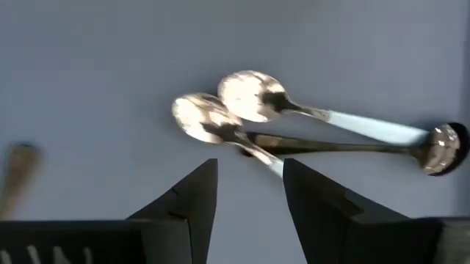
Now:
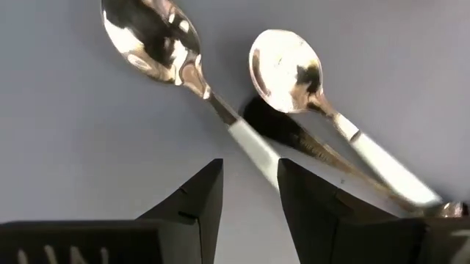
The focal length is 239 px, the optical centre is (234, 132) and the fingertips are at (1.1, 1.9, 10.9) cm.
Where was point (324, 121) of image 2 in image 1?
[301, 115]
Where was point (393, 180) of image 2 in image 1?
[375, 134]
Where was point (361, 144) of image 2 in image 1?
[335, 120]
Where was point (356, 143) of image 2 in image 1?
[331, 121]
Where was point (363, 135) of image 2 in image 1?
[334, 113]
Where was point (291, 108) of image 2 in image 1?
[265, 119]
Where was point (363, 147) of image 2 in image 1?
[338, 122]
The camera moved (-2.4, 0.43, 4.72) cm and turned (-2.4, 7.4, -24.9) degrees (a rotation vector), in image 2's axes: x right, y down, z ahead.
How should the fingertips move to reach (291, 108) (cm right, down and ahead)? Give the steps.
In image 1: (265, 119)
Lens distortion: small
Without the rotation = (265, 119) rotated by (2.4, -7.4, 24.9) degrees = (240, 117)
Disparity in x = 240 − 291 = -51 px
Pixels from centre = 240 − 234 = 6 px
Depth = (focal length × move right − pixels from centre × move ahead) ÷ disparity = (239 × (-2.4) − 6 × 4.72) ÷ (-51) = (-573.6 − 28.32) ÷ (-51) = -601.92 ÷ (-51) = 11.8 cm
Right of the camera = (x − centre x) × depth ÷ focal length = (291 − 234) × 11.8 ÷ 239 = 2.8 cm
Down from the camera = (y − centre y) × depth ÷ focal length = (108 − 132) × 11.8 ÷ 239 = -1.2 cm
From the fingertips = (right, down, depth) − fingertips = (2.8, -1.2, 11.8) − (1.1, 1.9, 10.9) = (1.7, -3.1, 0.9) cm
Would closing now pinch that exact spot? no
